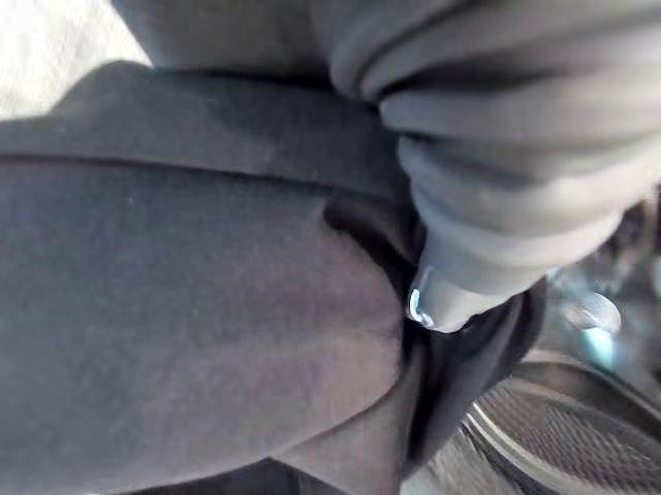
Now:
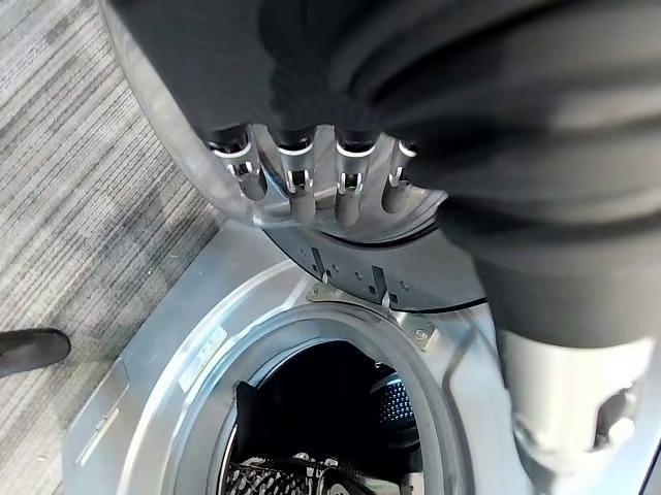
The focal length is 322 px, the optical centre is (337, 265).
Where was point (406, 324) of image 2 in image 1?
out of view
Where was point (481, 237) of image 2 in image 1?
on the gripper
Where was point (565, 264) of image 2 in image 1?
moved
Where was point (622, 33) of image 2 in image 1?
moved
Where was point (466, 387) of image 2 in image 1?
out of view
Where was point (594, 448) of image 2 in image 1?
moved
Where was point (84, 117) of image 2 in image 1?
out of view
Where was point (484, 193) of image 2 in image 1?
on the gripper
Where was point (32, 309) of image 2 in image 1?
out of view
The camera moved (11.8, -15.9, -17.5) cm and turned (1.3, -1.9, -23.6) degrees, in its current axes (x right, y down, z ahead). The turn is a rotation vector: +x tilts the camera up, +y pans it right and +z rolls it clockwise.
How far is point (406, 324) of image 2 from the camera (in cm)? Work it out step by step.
In image 1: out of view, so can't triangulate
Estimated depth ≈ 32.2 cm
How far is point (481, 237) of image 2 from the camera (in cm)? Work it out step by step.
In image 1: it moves with the camera, so can't triangulate
Estimated depth ≈ 6.4 cm
